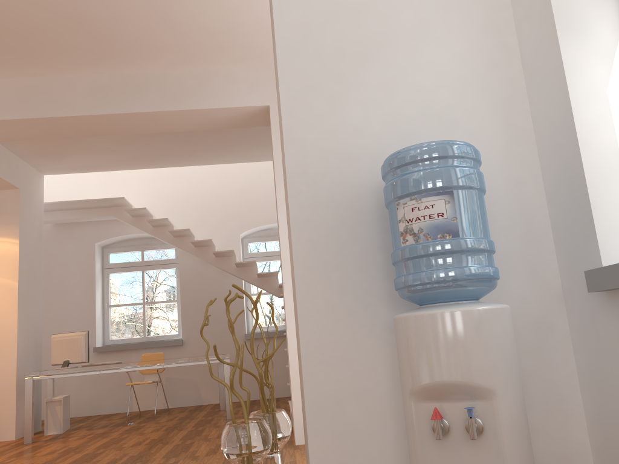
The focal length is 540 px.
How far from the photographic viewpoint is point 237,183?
8.88 metres

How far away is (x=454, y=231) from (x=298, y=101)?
0.95 metres

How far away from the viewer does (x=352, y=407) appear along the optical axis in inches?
83.2

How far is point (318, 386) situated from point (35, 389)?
19.5 ft

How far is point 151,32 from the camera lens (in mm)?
4361

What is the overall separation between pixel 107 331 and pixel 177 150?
3462mm

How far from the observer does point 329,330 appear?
217 centimetres

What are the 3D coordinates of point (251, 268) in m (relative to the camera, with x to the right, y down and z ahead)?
(-0.86, 0.54, 7.94)

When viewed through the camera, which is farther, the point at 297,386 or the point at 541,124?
the point at 297,386

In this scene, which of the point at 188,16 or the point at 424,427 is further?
the point at 188,16

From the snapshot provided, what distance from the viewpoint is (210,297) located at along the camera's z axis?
334 inches

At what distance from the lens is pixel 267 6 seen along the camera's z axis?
164 inches

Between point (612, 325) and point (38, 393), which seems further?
point (38, 393)

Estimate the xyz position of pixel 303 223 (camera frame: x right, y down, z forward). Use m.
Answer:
(-0.02, -0.03, 2.25)

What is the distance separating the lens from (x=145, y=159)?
722 cm

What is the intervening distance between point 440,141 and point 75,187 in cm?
804

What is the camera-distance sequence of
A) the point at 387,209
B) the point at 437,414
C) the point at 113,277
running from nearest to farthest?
the point at 437,414 < the point at 387,209 < the point at 113,277

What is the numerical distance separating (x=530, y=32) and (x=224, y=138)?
4809 mm

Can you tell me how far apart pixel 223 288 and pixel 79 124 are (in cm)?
407

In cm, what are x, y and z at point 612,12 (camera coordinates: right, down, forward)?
(124, -90, 219)

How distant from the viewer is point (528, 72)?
7.91 ft

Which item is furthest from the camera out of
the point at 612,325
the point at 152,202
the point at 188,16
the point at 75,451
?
the point at 152,202

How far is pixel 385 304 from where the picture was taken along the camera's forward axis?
7.22 feet
